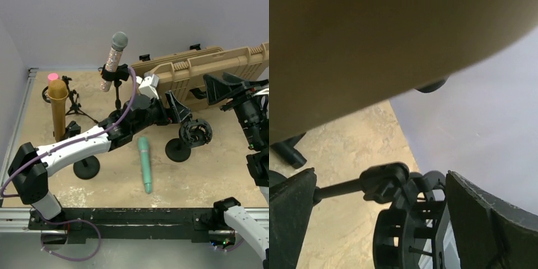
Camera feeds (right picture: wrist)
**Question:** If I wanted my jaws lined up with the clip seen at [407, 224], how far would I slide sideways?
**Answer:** 18mm to the right

